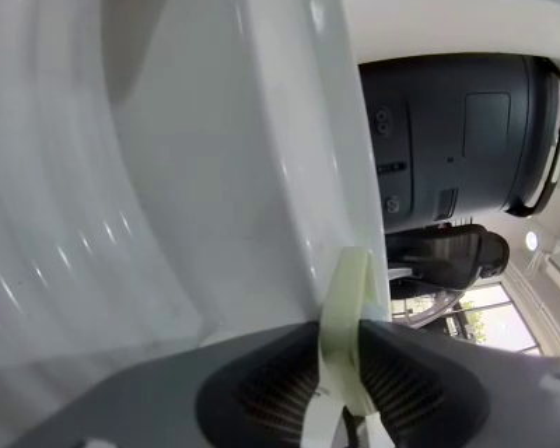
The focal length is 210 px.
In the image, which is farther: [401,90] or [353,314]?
[401,90]

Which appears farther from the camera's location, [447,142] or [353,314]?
[447,142]

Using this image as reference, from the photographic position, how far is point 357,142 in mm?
140

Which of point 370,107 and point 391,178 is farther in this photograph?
point 391,178

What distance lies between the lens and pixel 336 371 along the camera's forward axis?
0.095 m

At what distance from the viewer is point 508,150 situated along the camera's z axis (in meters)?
0.306

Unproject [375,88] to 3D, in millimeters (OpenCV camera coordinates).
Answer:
(184, -284, 359)

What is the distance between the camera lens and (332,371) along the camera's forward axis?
9.5 cm

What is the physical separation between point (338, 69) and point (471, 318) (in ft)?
20.150

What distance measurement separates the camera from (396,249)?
0.952 metres

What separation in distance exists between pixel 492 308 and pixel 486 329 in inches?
24.33

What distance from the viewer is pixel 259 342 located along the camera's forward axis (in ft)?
0.266

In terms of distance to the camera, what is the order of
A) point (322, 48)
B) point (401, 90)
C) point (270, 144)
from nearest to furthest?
1. point (270, 144)
2. point (322, 48)
3. point (401, 90)

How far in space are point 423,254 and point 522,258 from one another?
6.301 meters

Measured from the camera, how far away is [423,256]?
2.856 feet

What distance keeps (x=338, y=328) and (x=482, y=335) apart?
6052 mm

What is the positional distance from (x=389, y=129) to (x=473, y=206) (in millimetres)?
354

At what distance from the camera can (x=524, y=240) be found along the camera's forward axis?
131.85 inches

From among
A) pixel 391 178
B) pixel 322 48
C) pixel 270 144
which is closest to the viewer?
pixel 270 144

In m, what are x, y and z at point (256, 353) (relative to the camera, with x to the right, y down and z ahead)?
(-0.010, 0.047, 0.072)

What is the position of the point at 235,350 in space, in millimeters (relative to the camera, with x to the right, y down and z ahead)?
(-18, 47, 74)

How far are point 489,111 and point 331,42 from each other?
465mm

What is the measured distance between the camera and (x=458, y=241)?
72.8 centimetres
